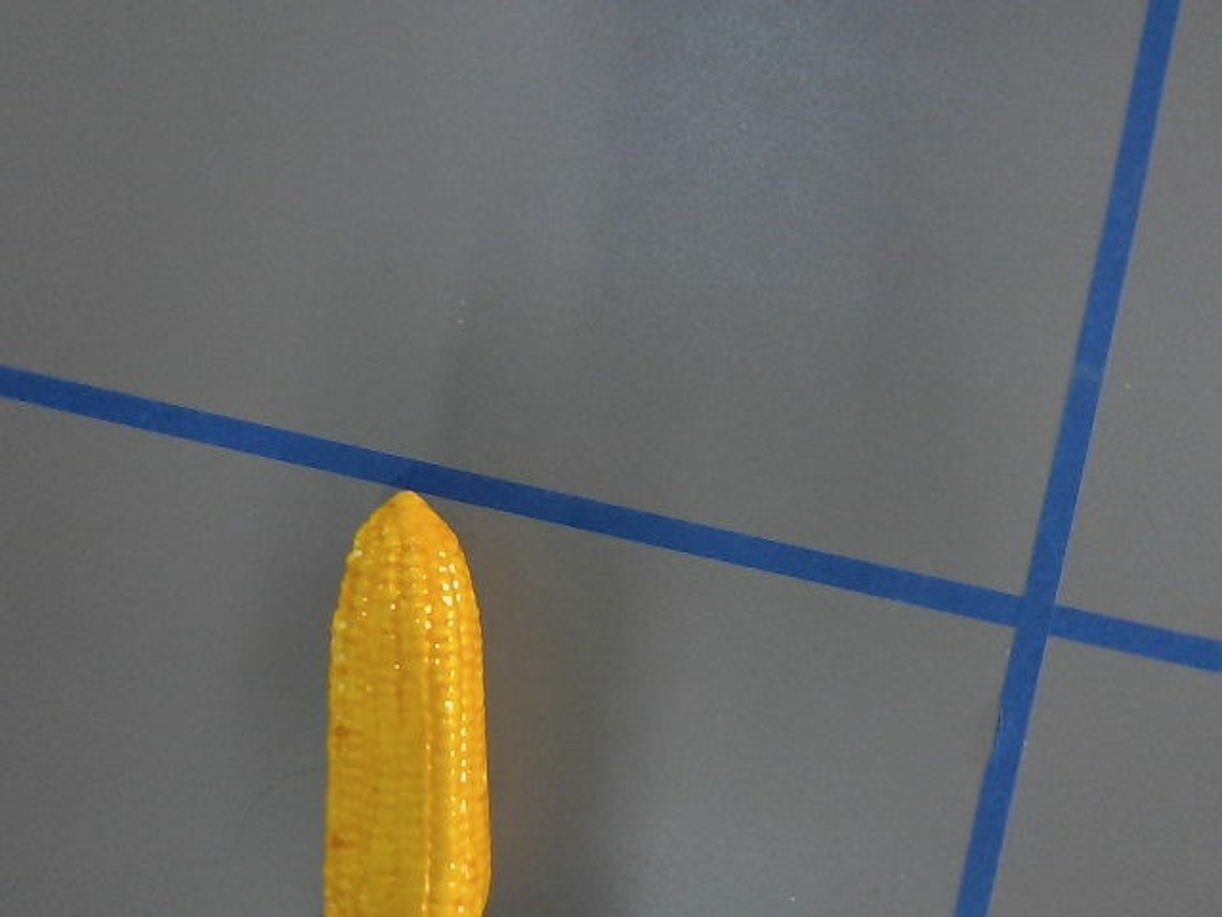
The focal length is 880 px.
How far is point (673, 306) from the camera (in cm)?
28.2
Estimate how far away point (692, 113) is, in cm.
28.3
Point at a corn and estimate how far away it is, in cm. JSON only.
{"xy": [409, 845], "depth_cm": 24.1}
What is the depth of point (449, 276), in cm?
28.4
